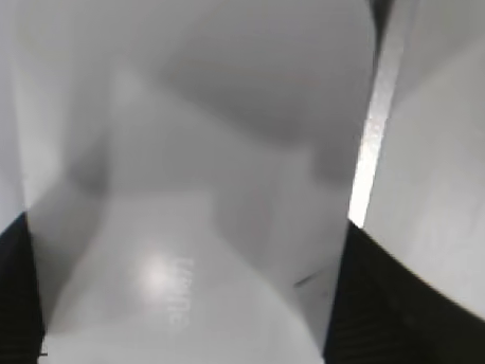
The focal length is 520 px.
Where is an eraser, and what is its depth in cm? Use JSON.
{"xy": [195, 163], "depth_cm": 9.5}
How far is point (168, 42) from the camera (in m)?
0.087
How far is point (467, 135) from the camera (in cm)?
12.9
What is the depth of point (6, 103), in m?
0.128
